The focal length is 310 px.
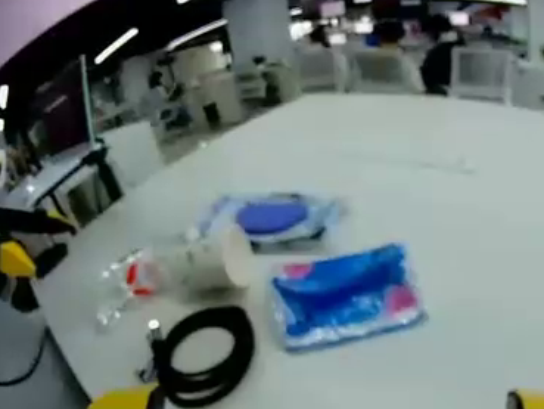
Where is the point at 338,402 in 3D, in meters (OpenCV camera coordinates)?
(0.045, 0.147, 0.196)

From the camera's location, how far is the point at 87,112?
66.0cm

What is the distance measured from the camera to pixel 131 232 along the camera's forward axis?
550 millimetres

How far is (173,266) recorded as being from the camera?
1.089ft

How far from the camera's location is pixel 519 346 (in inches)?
7.01

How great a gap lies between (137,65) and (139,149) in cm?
370.2

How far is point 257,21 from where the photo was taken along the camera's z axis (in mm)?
4916

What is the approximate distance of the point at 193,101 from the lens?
5020mm

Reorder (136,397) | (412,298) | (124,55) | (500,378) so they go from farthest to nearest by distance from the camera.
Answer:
(124,55), (412,298), (500,378), (136,397)

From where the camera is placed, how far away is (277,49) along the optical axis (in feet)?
16.761

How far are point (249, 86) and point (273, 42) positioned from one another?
1.467 m

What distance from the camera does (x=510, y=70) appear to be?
1581 millimetres

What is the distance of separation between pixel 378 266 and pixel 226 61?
18.744ft

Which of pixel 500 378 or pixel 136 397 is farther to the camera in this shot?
pixel 500 378

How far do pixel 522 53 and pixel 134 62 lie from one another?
21.060ft

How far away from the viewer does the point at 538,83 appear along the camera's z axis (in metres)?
2.084

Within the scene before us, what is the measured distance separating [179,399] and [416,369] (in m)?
0.202

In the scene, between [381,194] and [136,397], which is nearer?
[136,397]

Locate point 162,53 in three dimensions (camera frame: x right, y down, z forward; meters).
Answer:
(-2.017, -2.698, 4.880)

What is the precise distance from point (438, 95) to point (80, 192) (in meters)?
2.728

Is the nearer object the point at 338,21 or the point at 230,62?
the point at 338,21

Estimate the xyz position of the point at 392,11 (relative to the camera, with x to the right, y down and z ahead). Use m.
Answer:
(1.136, -2.125, 2.698)

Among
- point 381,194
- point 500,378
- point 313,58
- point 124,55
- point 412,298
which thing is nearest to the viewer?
point 500,378
